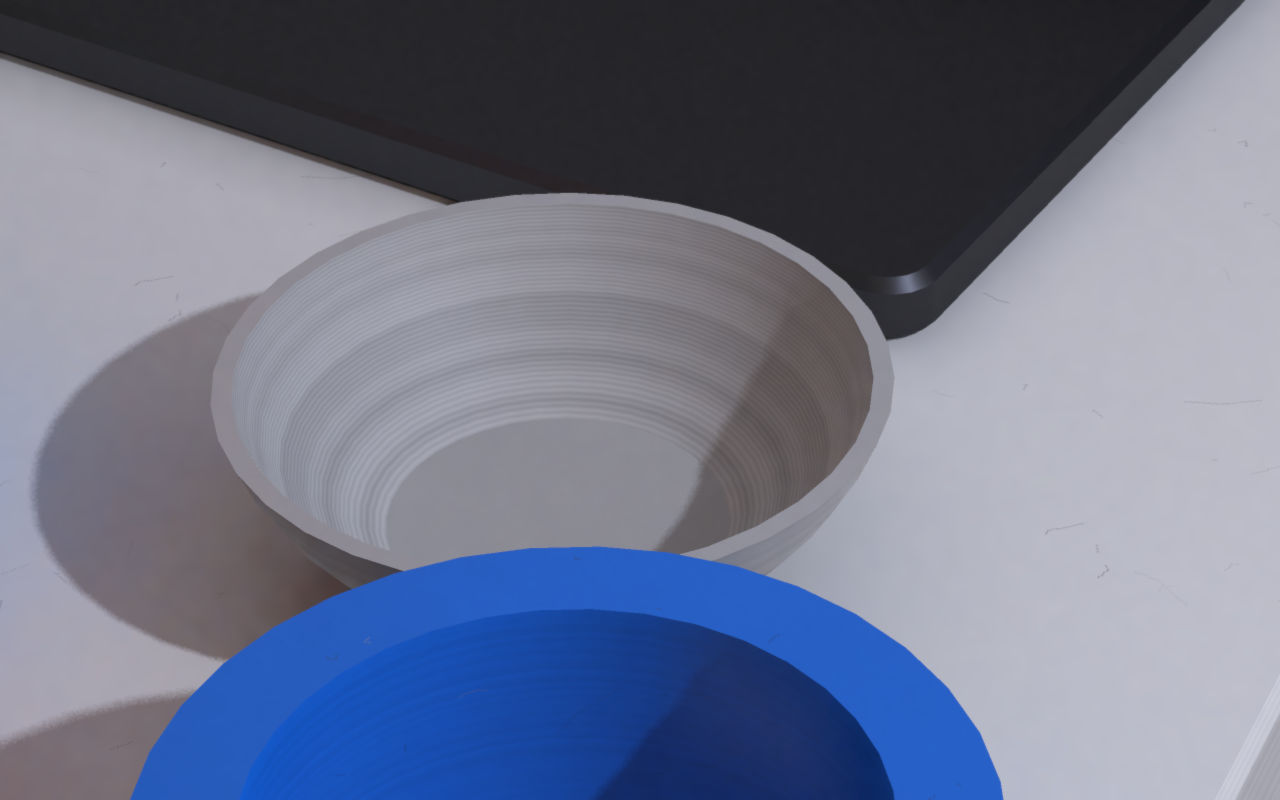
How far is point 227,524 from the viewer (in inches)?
20.64

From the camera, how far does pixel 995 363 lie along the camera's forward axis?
1.823ft

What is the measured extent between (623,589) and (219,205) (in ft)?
0.61

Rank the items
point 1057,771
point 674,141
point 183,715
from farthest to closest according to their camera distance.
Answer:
point 674,141, point 1057,771, point 183,715

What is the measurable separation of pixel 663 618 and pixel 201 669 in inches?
3.74

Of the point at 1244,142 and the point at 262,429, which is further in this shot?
the point at 1244,142

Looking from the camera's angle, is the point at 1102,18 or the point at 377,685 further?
the point at 1102,18

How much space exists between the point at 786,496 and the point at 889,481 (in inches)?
1.03

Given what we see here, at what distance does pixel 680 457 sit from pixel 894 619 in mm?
46

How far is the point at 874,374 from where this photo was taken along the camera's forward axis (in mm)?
501

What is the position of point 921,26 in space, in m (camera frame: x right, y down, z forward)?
(0.050, -0.066, 0.620)

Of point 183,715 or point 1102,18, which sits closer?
point 183,715

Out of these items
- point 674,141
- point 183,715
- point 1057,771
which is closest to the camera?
point 183,715

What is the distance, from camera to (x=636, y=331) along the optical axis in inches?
21.27

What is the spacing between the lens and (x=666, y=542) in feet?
1.68

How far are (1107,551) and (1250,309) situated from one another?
0.07 meters

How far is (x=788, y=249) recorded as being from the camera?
52.8cm

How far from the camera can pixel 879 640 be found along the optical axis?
424mm

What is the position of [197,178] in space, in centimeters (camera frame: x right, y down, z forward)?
(-7.7, -3.8, 60.5)

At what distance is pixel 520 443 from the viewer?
1.749 feet

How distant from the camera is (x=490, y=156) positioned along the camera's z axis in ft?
1.93

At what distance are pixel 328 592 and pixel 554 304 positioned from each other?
62 mm

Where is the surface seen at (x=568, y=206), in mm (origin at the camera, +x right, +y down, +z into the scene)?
(-11, -30, 540)
